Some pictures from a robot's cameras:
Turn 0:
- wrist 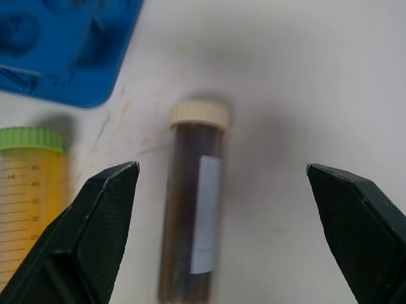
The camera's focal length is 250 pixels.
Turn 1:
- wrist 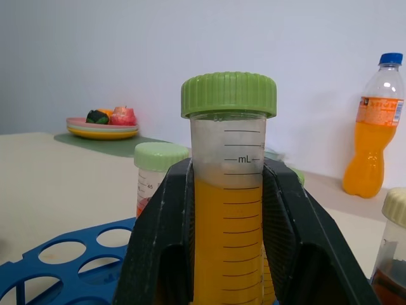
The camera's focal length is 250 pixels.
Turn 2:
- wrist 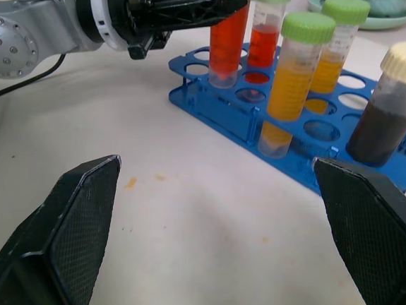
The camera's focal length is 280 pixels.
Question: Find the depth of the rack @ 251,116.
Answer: 240 millimetres

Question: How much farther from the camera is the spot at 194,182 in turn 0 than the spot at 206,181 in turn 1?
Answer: 51 millimetres

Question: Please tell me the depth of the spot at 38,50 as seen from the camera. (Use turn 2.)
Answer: 229 millimetres

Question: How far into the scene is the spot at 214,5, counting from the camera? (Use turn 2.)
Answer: 193 millimetres

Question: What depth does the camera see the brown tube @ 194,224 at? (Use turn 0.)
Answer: 132 millimetres

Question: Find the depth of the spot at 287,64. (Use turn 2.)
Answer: 194 millimetres

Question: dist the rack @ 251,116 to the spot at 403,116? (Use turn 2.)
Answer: 106 millimetres

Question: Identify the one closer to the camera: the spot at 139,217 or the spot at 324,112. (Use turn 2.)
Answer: the spot at 139,217

